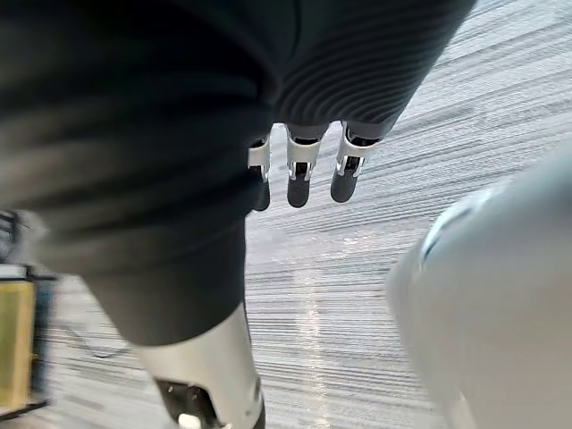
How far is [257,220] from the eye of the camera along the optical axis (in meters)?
0.691

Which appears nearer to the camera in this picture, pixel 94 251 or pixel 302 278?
pixel 94 251

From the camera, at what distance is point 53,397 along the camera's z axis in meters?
1.082

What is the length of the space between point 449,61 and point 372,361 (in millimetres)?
587

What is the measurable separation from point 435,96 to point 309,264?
1.343ft

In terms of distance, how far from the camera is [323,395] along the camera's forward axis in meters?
0.575

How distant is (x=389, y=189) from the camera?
525mm

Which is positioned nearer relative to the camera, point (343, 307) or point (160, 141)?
point (160, 141)

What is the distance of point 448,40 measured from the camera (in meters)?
0.074

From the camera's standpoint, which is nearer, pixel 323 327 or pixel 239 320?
pixel 239 320

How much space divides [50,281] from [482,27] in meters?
1.673

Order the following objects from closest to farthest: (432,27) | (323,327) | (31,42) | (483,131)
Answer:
(31,42) < (432,27) < (483,131) < (323,327)

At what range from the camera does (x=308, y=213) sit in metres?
0.613

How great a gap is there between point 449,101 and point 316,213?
31.9cm

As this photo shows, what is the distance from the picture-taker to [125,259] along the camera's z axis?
5.1cm

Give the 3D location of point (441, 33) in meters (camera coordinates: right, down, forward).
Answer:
(0.040, -0.048, 0.068)

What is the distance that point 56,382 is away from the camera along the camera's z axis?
3.542ft

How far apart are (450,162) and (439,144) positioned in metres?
0.040

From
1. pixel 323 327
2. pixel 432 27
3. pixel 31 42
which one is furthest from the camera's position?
pixel 323 327

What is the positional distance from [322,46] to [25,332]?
1577 millimetres

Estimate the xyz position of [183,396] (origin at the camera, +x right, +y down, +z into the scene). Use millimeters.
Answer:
(-25, 44, 69)

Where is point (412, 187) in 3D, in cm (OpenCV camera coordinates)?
(24.4, -7.1, 50.5)

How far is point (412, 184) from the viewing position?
506 mm
